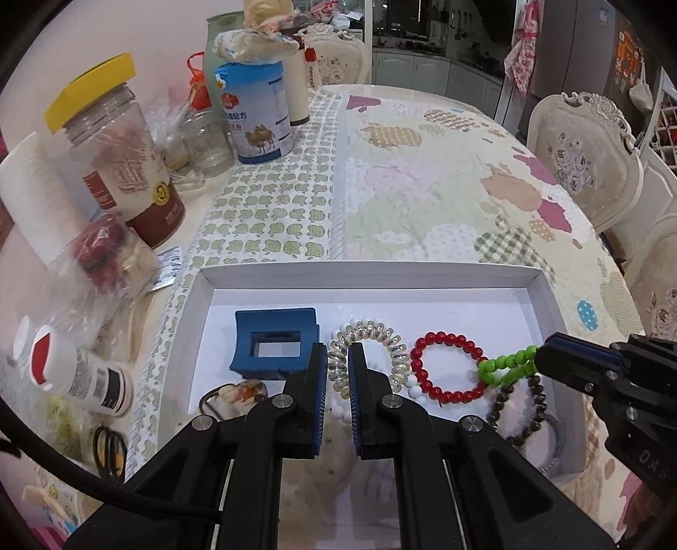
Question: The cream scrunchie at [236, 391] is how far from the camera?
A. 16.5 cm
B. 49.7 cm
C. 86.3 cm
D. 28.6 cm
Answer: A. 16.5 cm

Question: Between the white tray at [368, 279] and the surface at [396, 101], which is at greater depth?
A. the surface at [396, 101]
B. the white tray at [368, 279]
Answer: A. the surface at [396, 101]

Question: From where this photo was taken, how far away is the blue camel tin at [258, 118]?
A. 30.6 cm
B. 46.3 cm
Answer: A. 30.6 cm

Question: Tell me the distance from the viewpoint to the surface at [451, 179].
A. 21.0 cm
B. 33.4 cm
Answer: B. 33.4 cm

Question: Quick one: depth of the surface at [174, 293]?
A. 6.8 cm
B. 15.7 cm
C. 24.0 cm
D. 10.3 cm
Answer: C. 24.0 cm

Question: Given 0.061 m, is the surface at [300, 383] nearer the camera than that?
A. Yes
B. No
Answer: B. No

